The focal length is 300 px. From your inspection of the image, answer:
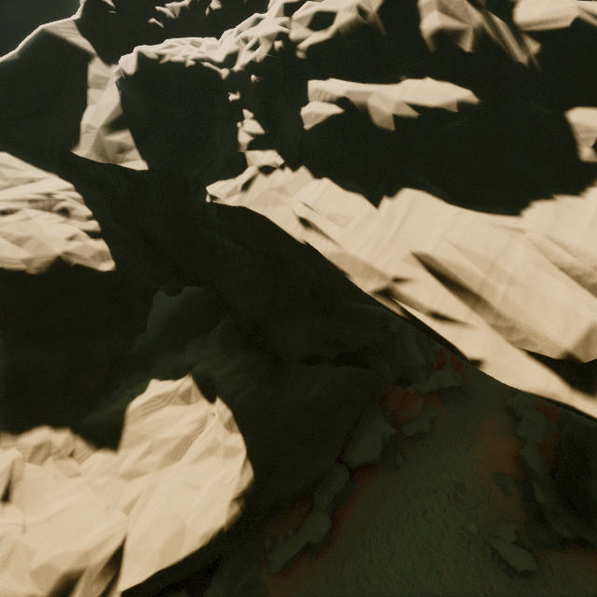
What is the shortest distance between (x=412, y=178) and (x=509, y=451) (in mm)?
19044

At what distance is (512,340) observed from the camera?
6.52 metres

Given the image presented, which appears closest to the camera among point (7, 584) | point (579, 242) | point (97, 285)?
point (579, 242)

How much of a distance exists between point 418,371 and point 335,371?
4751 mm

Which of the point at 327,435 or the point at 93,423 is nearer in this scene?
the point at 93,423

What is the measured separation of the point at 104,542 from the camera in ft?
31.3

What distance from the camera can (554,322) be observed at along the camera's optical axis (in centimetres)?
605

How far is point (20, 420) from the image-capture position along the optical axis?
34.8 ft

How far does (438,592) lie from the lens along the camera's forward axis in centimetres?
1297

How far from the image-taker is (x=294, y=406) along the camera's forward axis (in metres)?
14.3

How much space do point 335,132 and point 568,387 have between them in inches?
378

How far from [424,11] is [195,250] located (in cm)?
1400

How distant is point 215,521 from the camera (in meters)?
10.6

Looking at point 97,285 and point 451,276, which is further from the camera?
point 97,285

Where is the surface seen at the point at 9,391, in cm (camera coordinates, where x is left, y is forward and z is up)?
(1042, 1077, -335)

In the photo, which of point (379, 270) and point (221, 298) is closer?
point (379, 270)

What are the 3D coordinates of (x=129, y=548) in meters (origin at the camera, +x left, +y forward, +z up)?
(5.57, 9.81, -8.23)

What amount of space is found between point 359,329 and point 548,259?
731 centimetres

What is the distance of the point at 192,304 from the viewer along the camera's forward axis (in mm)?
15984

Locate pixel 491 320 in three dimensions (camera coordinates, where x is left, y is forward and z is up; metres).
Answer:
(-4.39, 6.80, -0.50)

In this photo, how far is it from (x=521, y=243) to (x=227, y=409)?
11.8 m

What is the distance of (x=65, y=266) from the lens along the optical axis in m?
12.5

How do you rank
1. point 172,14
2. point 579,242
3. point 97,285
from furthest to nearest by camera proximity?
point 172,14
point 97,285
point 579,242
